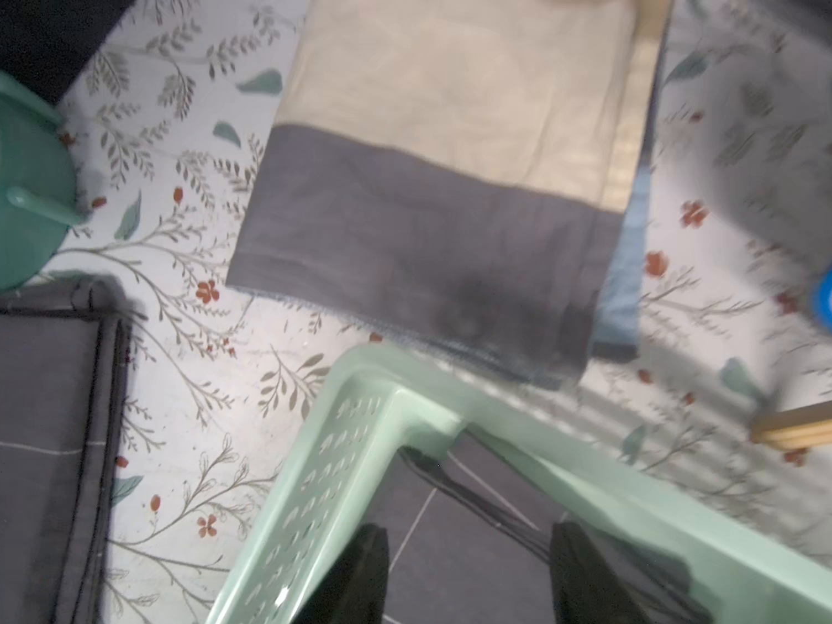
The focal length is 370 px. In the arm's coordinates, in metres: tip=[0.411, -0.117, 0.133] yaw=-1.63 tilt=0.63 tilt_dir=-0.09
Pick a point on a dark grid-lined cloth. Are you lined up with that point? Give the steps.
Dark grid-lined cloth: pixel (31, 346)
Spot straight below the gripper: (459, 464)
Gap right in the picture ~ -0.235 m
Gap up in the picture ~ 0.060 m
Picture right, in the arm's axes = (cos(yaw), sin(yaw)) = (cos(-1.63), sin(-1.63)) = (-0.059, -0.998)
Picture up, in the arm's axes = (-sin(yaw), cos(yaw)) = (0.998, -0.059)
Move = gap right * picture right + gap up * picture up = -0.235 * (-0.059, -0.998) + 0.060 * (0.998, -0.059) = (0.074, 0.231) m
Goal = tip + move = (0.411, -0.117) + (0.074, 0.231) = (0.485, 0.114) m
Length of the move = sqrt(0.074**2 + 0.231**2) = 0.243 m
Lined up (within 0.02 m)? 0.243 >= 0.02, so no
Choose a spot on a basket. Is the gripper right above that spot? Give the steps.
Basket: pixel (779, 604)
Spot straight below the gripper: (459, 464)
Gap right in the picture ~ 0.173 m
Gap up in the picture ~ -0.069 m
Picture right, in the arm's axes = (cos(yaw), sin(yaw)) = (cos(-1.63), sin(-1.63)) = (-0.059, -0.998)
Picture up, in the arm's axes = (-sin(yaw), cos(yaw)) = (0.998, -0.059)
Move = gap right * picture right + gap up * picture up = 0.173 * (-0.059, -0.998) + (-0.069) * (0.998, -0.059) = (-0.079, -0.169) m
Goal = tip + move = (0.411, -0.117) + (-0.079, -0.169) = (0.332, -0.286) m
Length of the move = sqrt((-0.079)**2 + (-0.169)**2) = 0.187 m
Lined up (within 0.02 m)? 0.187 >= 0.02, so no
